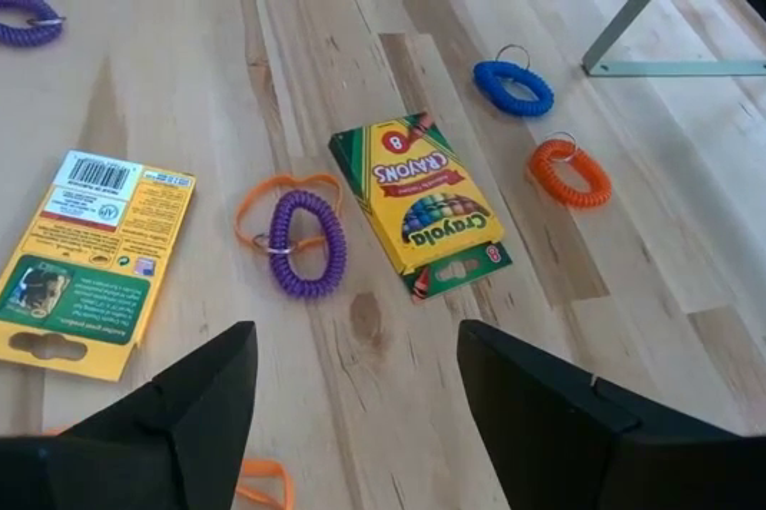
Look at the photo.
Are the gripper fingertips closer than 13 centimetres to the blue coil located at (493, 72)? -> No.
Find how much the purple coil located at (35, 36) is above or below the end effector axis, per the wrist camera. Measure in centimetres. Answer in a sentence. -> In the wrist view, the vertical jog that puts the tool tip in line with the purple coil located at (35, 36) is 8.3 centimetres up.
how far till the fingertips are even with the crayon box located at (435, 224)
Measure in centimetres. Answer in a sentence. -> For the fingertips to be even with the crayon box located at (435, 224), the arm must advance 16.0 centimetres.
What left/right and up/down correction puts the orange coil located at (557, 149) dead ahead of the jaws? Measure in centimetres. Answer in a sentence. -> The alignment correction needed for the orange coil located at (557, 149) in the end effector's frame is 14.8 centimetres to the right and 1.2 centimetres up.
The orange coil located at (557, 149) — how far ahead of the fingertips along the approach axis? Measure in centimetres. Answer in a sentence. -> Projected onto the approach axis, the distance from the fingertips to the orange coil located at (557, 149) comes to 22.4 centimetres.
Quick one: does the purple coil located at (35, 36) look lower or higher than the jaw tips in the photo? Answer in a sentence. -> In the photo, the purple coil located at (35, 36) appears higher than the jaw tips.
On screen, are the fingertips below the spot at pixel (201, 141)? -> Yes.
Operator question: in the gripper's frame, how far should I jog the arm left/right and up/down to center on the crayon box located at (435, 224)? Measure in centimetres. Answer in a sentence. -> To line the gripper up with the crayon box located at (435, 224) in its own frame, it should move 5.3 centimetres to the right and 2.2 centimetres down.
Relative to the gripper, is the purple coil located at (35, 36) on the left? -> Yes.
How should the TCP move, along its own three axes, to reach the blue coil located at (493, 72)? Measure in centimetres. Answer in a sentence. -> Measured from the fingertips in gripper coordinates, the blue coil located at (493, 72) lies 11.3 centimetres to the right, 6.2 centimetres up and 27.0 centimetres forward.
